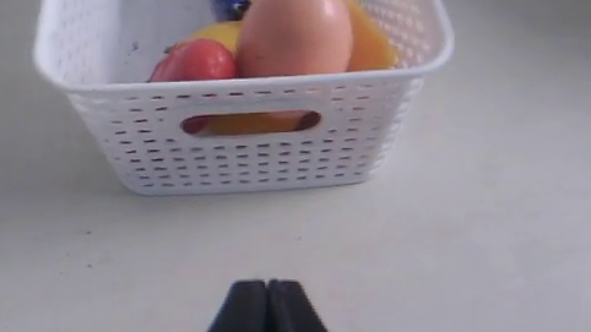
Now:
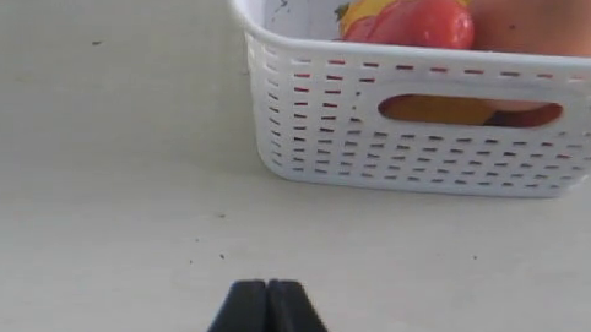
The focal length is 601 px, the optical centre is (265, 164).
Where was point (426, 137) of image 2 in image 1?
[233, 147]
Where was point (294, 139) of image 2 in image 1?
[131, 161]
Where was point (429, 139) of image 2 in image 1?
[237, 148]
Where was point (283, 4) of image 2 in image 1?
[135, 48]
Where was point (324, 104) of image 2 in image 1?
[140, 131]
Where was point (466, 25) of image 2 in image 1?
[221, 60]
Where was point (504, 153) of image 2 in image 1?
[300, 152]
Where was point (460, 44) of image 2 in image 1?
[219, 75]
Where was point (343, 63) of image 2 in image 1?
[137, 98]
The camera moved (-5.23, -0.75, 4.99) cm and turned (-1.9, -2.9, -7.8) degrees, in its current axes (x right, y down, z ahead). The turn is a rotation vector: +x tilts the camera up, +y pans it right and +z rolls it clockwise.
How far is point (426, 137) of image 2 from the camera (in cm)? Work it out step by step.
Same point in image 1: (233, 147)
Lens distortion: small
Corrected for the turn = (233, 147) rotated by (1.9, 2.9, 7.8) degrees = (267, 125)
Disparity in x = 267 - 426 = -159 px
Pixels from centre = 267 - 265 = 2 px
Depth = (focal length * move right - pixels from centre * move ahead) / disparity = (601 * (-5.23) - 2 * 4.99) / (-159) = (-3143.23 - 9.98) / (-159) = -3153.21 / (-159) = 19.8 cm
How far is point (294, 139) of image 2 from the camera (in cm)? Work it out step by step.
Same point in image 1: (131, 161)
Lens distortion: small
Corrected for the turn = (131, 161) rotated by (1.9, 2.9, 7.8) degrees = (165, 125)
Disparity in x = 165 - 294 = -129 px
Pixels from centre = 165 - 265 = -100 px
Depth = (focal length * move right - pixels from centre * move ahead) / disparity = (601 * (-5.23) - (-100) * 4.99) / (-129) = (-3143.23 - (-499)) / (-129) = -2644.23 / (-129) = 20.5 cm
